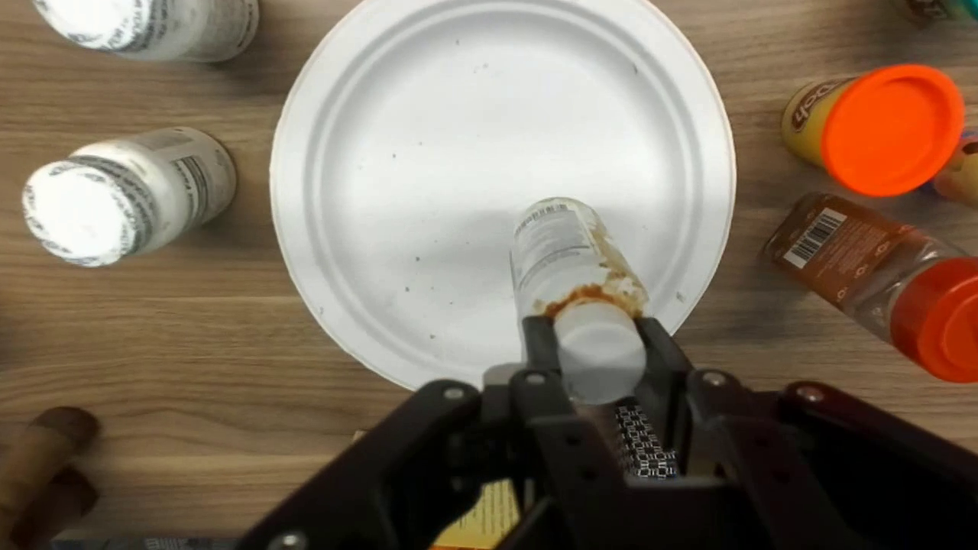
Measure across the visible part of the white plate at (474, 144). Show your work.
Actual size ≈ 21.6 cm
Edge pixels: (270, 194), (735, 194)
Apparent size = 735 - 270 = 465 px
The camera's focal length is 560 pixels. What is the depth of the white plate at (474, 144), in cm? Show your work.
Distance = focal length · actual size / apparent size = 560 · 21.6 / 465 = 26.0 cm
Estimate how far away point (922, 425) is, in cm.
33.3
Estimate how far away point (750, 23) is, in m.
0.256
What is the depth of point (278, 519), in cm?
8.5
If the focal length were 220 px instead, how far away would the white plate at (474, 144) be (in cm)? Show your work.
Distance = focal length · actual size / apparent size = 220 · 21.6 / 465 = 10.2 cm
